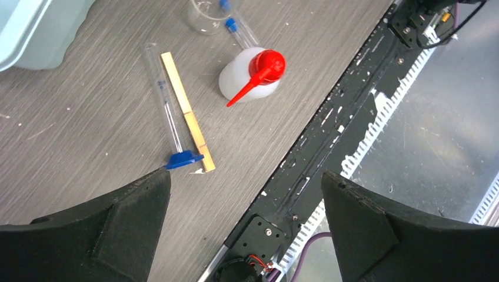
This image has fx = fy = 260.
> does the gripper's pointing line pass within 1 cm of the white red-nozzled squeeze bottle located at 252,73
no
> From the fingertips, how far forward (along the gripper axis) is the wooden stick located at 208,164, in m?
approximately 0.129 m
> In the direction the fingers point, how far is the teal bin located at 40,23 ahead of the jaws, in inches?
approximately 4.9 in
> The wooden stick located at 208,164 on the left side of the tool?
yes
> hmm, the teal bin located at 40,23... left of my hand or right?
left
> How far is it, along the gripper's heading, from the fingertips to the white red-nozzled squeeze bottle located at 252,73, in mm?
approximately 145 mm
